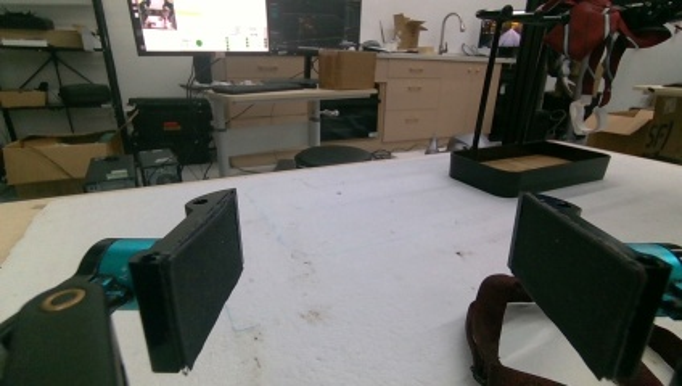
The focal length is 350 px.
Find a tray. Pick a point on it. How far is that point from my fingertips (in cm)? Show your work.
Where the fingertips would meet: pixel (370, 216), depth ≈ 11.4 cm
Tray: pixel (550, 171), depth ≈ 39.2 cm
Ahead = object depth − fingertip depth = 39.2 − 11.4 = 27.8 cm
Right of the fingertips ≈ 22.7 cm
Down from the fingertips ≈ -3.2 cm
Straight-line distance = √(ahead² + right² + down²) = √(27.8² + 22.7² + (-3.2)²) = 36.0 cm
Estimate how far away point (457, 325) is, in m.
0.194
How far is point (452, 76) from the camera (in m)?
3.124
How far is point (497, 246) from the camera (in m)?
0.277
